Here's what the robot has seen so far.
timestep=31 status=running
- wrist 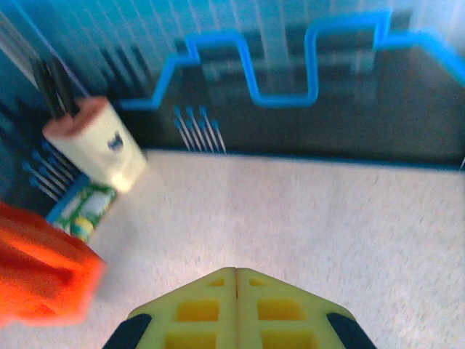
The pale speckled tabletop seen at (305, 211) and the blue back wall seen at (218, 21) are 37.9 centimeters apart.
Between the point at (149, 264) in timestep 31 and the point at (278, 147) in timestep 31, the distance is 38.0 centimeters.
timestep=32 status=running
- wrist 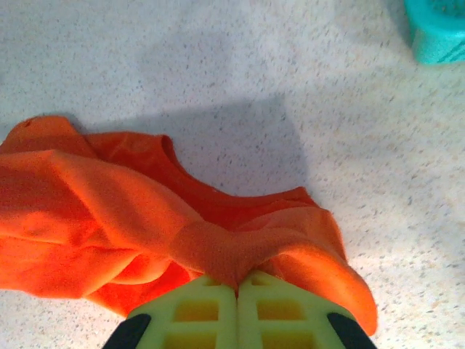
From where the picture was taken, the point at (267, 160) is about 31.7 centimeters away.
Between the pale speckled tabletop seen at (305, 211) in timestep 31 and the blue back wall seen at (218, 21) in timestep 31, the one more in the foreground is the blue back wall.
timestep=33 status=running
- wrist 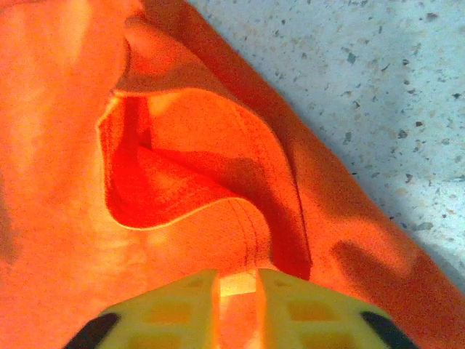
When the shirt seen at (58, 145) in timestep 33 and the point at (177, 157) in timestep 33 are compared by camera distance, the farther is the shirt seen at (58, 145) in timestep 33.
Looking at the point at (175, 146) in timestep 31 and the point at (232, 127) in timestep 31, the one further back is the point at (175, 146) in timestep 31.
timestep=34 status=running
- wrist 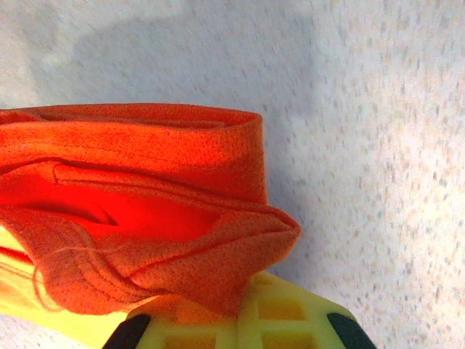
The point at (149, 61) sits 30.9 centimeters from the camera.
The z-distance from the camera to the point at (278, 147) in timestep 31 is 66.1 centimeters.
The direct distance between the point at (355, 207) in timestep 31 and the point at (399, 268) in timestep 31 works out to 12.8 centimeters.
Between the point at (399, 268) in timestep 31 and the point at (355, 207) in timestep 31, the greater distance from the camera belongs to the point at (355, 207) in timestep 31.
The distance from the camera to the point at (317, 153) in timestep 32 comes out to 30.2 centimeters.
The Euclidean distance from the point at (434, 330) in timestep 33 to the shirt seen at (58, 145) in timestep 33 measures 23.7 centimeters.
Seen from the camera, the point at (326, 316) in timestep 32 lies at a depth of 6.2 centimeters.
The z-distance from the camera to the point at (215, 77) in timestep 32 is 35.5 centimeters.
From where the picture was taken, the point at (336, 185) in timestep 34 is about 23.1 centimeters away.
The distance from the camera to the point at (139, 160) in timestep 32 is 34.2 centimeters.
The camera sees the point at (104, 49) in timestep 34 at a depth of 33.6 centimeters.
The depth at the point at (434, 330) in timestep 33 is 10.9 centimeters.
